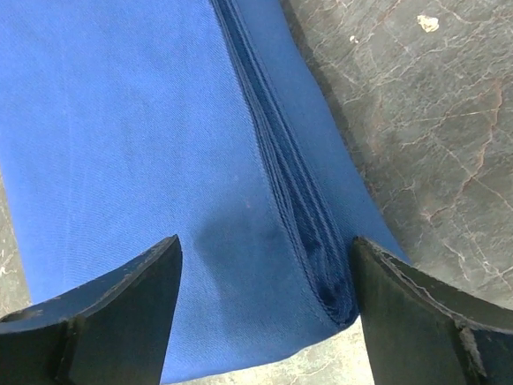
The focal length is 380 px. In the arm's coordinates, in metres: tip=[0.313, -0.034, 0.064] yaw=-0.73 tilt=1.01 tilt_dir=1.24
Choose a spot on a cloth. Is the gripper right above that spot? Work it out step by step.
Cloth: at (160, 122)
Where the gripper would land: (265, 243)
Error right in the image ≈ -0.053 m
Error up in the image ≈ 0.052 m
Image right, in the arm's axes = (cos(yaw), sin(yaw)) = (cos(-0.73), sin(-0.73)) = (0.745, -0.667)
Image up, in the arm's axes = (-sin(yaw), cos(yaw)) = (0.667, 0.745)
Move = error right · image right + error up · image up = -0.053 · (0.745, -0.667) + 0.052 · (0.667, 0.745) = (-0.005, 0.074) m
Goal = tip + move = (0.313, -0.034) + (-0.005, 0.074) = (0.308, 0.040) m
Length of the move = √((-0.005)² + 0.074²) = 0.074 m
Lined up (within 0.02 m)? 0.074 ≥ 0.02, so no
